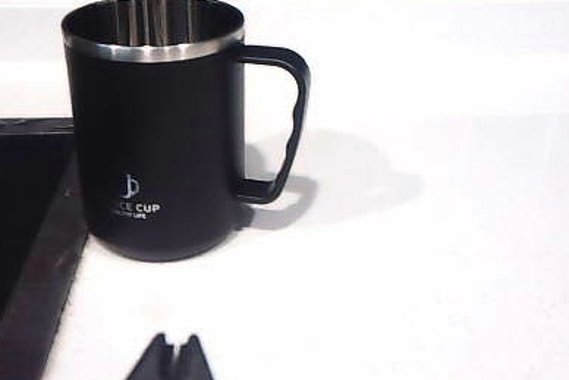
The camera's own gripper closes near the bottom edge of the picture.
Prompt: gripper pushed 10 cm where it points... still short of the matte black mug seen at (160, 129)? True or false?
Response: True

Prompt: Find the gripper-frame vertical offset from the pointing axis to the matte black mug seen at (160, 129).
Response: 8.1 cm down

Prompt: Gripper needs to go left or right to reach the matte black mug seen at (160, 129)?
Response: left

